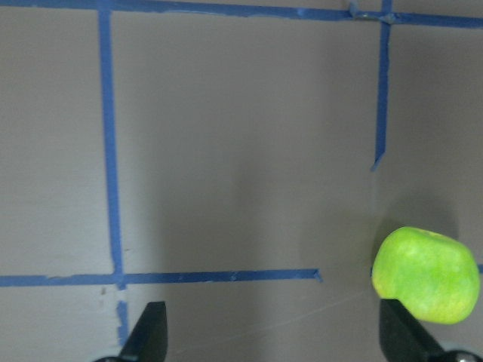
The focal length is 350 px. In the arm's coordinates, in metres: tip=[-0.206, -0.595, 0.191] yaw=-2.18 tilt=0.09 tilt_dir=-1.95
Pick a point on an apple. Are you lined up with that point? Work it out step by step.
Apple: pixel (425, 269)
Spot straight below the gripper: (239, 221)
Gap right in the picture ≈ 0.163 m
Gap up in the picture ≈ -0.038 m
Picture right, in the arm's axes = (cos(yaw), sin(yaw)) = (cos(-2.18), sin(-2.18)) = (-0.572, -0.820)
Picture up, in the arm's axes = (-sin(yaw), cos(yaw)) = (0.820, -0.572)
Move = gap right × picture right + gap up × picture up = 0.163 × (-0.572, -0.820) + (-0.038) × (0.820, -0.572) = (-0.124, -0.112) m
Target = tip + move = (-0.206, -0.595) + (-0.124, -0.112) = (-0.330, -0.707) m
Length of the move = √((-0.124)² + (-0.112)²) = 0.167 m
Lined up (within 0.02 m)? 0.167 ≥ 0.02, so no
